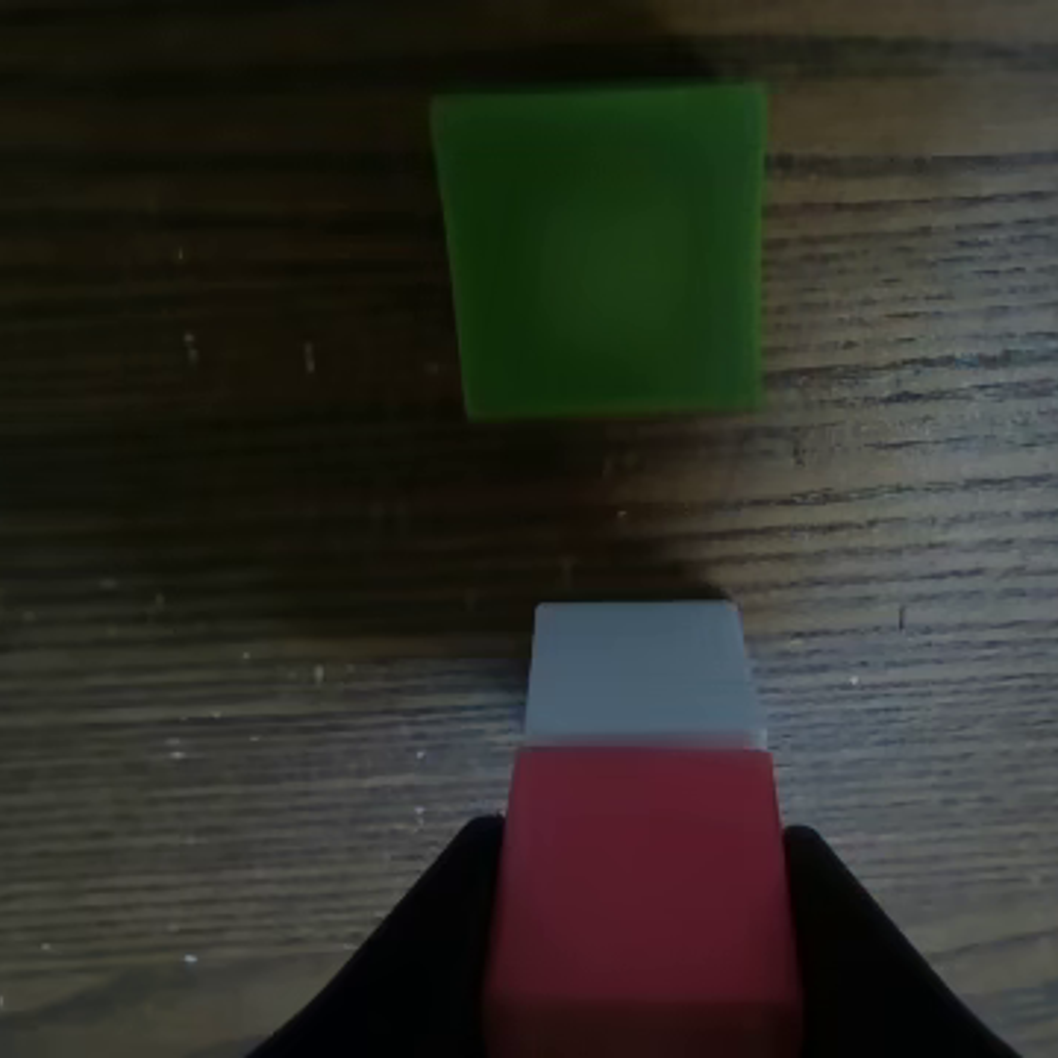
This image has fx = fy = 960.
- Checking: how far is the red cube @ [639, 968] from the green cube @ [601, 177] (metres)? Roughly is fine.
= 0.06
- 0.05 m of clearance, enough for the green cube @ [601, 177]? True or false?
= true
